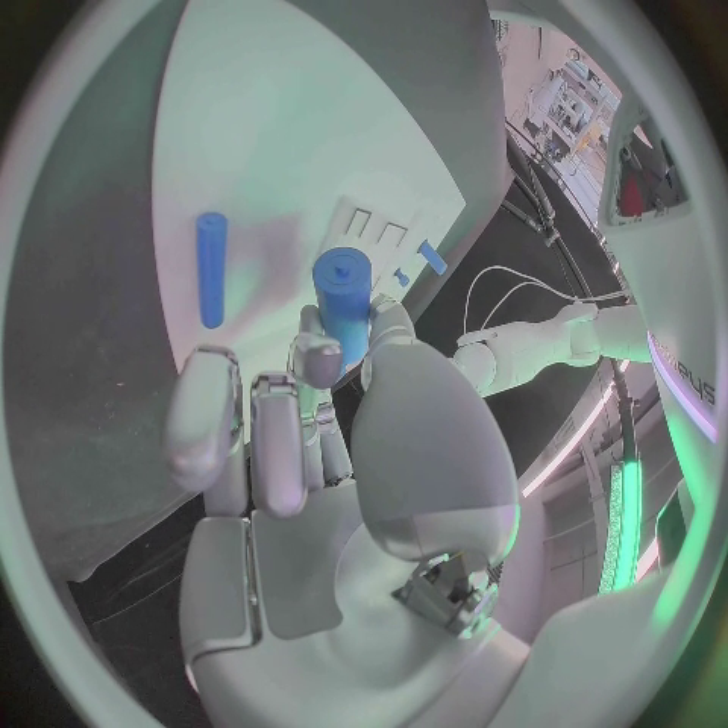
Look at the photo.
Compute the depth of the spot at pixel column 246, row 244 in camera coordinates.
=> 97 mm.
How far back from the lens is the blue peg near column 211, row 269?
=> 75 mm.
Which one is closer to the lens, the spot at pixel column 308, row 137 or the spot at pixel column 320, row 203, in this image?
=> The spot at pixel column 308, row 137.
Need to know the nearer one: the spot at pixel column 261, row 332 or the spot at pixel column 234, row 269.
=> The spot at pixel column 234, row 269.
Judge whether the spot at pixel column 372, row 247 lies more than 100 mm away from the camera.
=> Yes.
